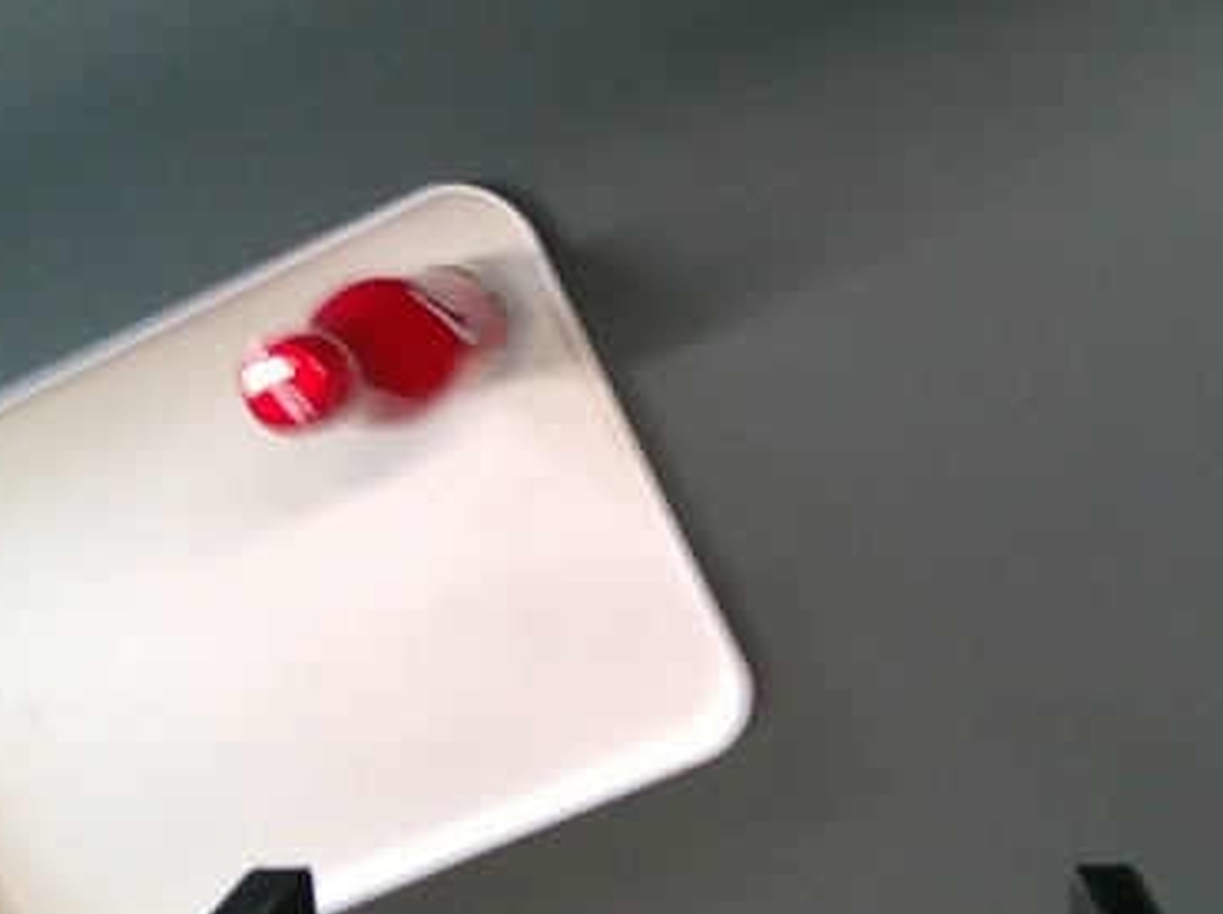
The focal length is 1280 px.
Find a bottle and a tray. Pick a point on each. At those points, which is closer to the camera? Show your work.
Bottle: at (366, 352), depth ≈ 46.3 cm
Tray: at (253, 650), depth ≈ 56.1 cm
Depths: 46.3 < 56.1
Answer: bottle
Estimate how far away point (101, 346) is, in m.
0.548
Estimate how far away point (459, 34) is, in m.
0.528
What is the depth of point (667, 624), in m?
0.557
